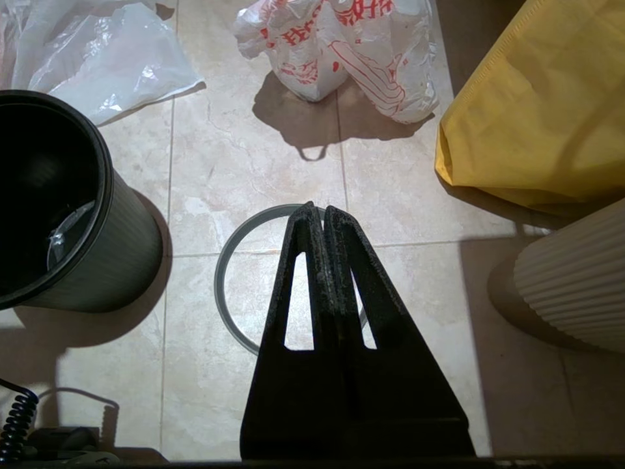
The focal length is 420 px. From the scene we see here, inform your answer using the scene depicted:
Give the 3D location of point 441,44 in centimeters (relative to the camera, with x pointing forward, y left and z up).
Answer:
(81.6, -24.7, 36.5)

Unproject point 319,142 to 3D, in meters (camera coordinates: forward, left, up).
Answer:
(0.754, -0.011, 0.164)

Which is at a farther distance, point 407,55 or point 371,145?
point 371,145

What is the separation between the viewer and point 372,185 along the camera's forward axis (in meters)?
0.732

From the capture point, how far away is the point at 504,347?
66.1 cm

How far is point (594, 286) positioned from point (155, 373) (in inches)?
23.34

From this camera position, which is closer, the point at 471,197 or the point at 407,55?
the point at 407,55

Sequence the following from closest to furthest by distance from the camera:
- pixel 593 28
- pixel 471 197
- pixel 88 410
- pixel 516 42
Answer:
pixel 593 28 < pixel 516 42 < pixel 88 410 < pixel 471 197

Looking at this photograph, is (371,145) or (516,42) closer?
(516,42)

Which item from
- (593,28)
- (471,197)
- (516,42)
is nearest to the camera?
(593,28)

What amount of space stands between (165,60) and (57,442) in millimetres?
632

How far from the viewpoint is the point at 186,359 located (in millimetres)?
640

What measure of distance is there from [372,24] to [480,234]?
0.382 metres

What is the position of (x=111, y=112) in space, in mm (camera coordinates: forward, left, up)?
(741, 367, 223)

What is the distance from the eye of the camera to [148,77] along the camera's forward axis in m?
0.735

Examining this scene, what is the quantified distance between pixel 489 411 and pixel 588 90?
1.481 feet

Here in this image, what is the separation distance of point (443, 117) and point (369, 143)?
13.3 cm

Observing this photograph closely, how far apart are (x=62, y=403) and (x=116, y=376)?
0.300 feet

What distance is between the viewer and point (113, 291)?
0.572 meters

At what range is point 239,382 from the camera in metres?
0.633

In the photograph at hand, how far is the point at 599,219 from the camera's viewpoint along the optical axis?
47.1 cm

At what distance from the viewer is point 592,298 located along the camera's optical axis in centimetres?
46.7

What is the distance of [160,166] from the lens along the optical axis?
2.404 ft
